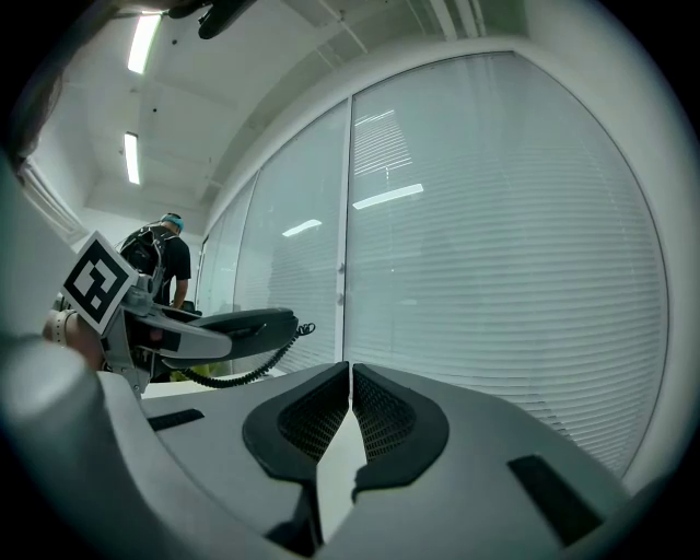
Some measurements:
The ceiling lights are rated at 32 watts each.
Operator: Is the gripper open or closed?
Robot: Nearly or fully closed
Operator: Please determine whether the point at x=235, y=325 is closer to the camera than the point at x=359, y=302.
Robot: yes
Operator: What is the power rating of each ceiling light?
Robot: Each ceiling light is rated at 32 watts.
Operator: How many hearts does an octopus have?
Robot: Three hearts
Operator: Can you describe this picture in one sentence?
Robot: A wide-angle view past a gripper's jaws shows a white room with large glass panels backed by blinds, a device with a square black-and-white marker and a coiled cable, and a person in dark clothes wearing a backpack.
